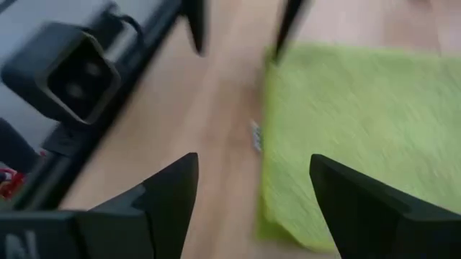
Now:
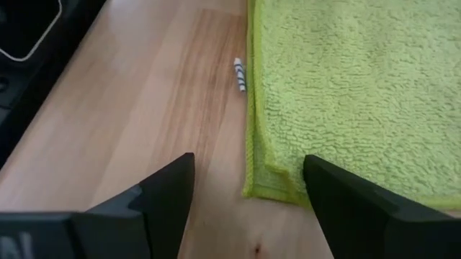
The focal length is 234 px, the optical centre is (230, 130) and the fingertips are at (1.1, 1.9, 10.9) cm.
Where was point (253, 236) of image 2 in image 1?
out of view
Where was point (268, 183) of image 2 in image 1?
[275, 222]
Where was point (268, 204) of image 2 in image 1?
[274, 240]
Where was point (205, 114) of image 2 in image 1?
[225, 168]
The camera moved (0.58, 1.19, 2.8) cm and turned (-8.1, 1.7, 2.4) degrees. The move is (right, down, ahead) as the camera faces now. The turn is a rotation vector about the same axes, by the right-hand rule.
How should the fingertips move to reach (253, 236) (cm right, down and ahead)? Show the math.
Same point in image 1: out of view, so can't triangulate
Depth ≈ 10.4 cm
Right of the camera = (x - centre x) * depth / focal length = (253 - 230) * 10.4 / 234 = 1.0 cm
Down from the camera = (y - centre y) * depth / focal length = (236 - 130) * 10.4 / 234 = 4.7 cm
From the fingertips = (right, down, depth) - fingertips = (1.0, 4.7, 10.4) - (1.1, 1.9, 10.9) = (-0.1, 2.8, -0.5) cm
Between the fingers? no
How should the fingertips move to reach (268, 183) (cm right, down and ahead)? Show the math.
Same point in image 1: (275, 222)
Lens distortion: small
Without the rotation = (275, 222) rotated by (8.1, -1.7, -2.4) degrees = (269, 184)
Parallax in x = 269 - 268 = 1 px, too small to triangulate
Depth ≈ 11.2 cm
Right of the camera = (x - centre x) * depth / focal length = (268 - 230) * 11.2 / 234 = 1.8 cm
Down from the camera = (y - centre y) * depth / focal length = (183 - 130) * 11.2 / 234 = 2.5 cm
From the fingertips = (right, down, depth) - fingertips = (1.8, 2.5, 11.2) - (1.1, 1.9, 10.9) = (0.7, 0.6, 0.3) cm
Between the fingers? yes
